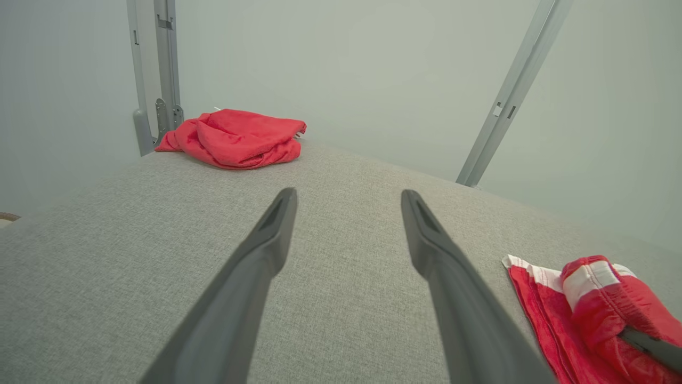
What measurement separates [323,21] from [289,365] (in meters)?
0.758

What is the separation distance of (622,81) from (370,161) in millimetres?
703

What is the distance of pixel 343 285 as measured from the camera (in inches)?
9.53

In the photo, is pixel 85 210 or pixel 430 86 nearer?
pixel 85 210

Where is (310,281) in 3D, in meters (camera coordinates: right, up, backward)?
(-0.026, -0.090, -0.239)

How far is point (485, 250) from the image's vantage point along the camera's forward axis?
319mm

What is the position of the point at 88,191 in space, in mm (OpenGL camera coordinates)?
(-291, -10, -291)

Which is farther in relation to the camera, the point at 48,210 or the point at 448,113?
the point at 448,113

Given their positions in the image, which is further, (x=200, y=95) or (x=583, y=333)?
(x=200, y=95)

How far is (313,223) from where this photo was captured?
0.301 metres

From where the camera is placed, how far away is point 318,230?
0.294 meters

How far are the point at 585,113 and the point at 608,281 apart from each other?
2.224 feet

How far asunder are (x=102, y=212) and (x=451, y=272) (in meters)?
0.339

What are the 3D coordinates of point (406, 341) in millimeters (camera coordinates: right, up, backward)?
(55, -130, -211)

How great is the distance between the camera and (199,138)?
1.209 ft

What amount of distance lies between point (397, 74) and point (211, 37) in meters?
0.556

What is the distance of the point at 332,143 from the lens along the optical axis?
0.846 m

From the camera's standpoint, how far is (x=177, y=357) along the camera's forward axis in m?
0.051

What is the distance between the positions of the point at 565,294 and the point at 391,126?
2.002ft

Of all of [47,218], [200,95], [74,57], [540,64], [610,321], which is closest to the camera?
[610,321]

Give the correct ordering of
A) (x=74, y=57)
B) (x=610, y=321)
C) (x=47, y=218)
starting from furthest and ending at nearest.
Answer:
(x=74, y=57) → (x=47, y=218) → (x=610, y=321)

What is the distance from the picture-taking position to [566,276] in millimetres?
249

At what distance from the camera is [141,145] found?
0.775 meters
